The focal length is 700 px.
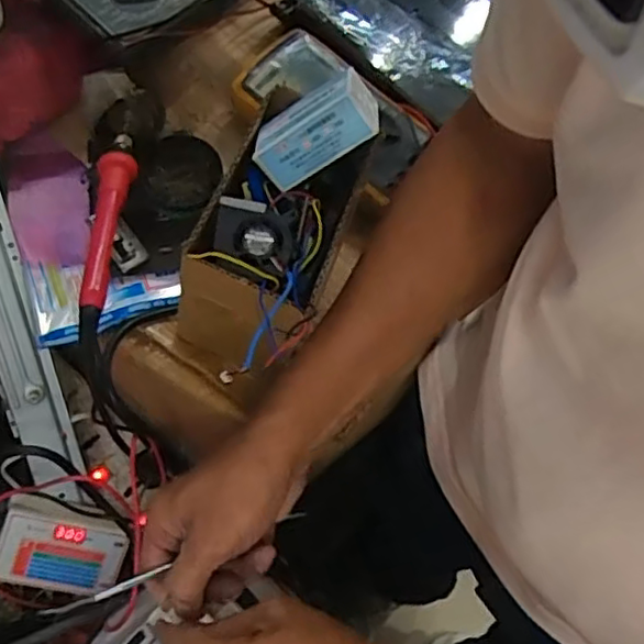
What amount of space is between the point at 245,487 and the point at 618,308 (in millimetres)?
210

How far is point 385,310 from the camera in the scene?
40.8 centimetres

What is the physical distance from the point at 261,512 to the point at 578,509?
162 mm

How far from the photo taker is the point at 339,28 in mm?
546

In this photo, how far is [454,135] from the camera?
40.8 cm

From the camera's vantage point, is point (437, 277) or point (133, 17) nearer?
point (437, 277)

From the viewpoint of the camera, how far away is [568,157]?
0.919ft

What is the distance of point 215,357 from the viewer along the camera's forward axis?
0.490 metres

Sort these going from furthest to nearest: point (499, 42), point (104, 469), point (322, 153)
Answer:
point (104, 469) → point (322, 153) → point (499, 42)

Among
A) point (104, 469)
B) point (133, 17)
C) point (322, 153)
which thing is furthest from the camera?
point (104, 469)

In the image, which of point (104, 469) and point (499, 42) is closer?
point (499, 42)

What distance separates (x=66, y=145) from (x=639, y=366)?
0.447 m

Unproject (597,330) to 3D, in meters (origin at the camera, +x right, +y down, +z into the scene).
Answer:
(0.111, 0.003, 0.303)

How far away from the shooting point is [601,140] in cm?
25.8

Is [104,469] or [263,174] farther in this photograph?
[104,469]

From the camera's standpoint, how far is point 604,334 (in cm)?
30.1

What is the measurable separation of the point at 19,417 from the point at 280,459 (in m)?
0.246

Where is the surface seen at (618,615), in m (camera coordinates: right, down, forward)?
(0.129, 0.129, 0.332)

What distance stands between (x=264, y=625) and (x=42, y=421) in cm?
26.1

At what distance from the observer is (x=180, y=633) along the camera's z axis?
38.2cm

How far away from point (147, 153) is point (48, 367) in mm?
182

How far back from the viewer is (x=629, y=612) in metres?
0.324

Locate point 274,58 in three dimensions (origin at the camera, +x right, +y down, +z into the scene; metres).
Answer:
(-0.040, -0.212, 0.556)
